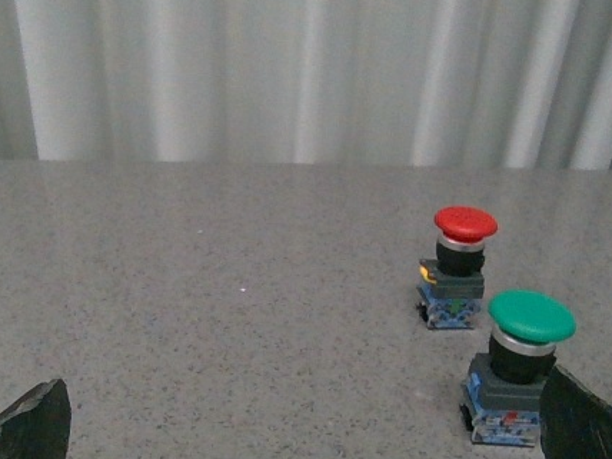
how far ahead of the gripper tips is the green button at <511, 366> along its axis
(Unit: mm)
131
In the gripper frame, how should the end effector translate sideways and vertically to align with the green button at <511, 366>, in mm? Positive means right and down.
(+117, +105)
